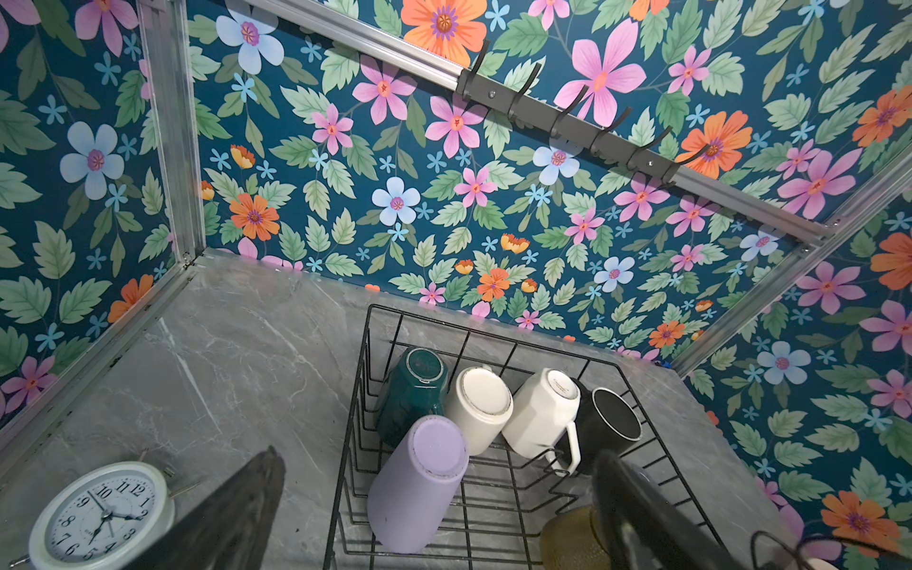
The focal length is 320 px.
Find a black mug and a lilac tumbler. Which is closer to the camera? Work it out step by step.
Black mug: pixel (609, 428), depth ~ 42.7 cm
Lilac tumbler: pixel (416, 483), depth ~ 27.9 cm
Compare the depths: 27.9 < 42.7
Answer: lilac tumbler
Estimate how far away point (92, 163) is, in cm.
39.8
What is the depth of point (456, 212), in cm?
61.6
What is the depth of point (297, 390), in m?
0.455
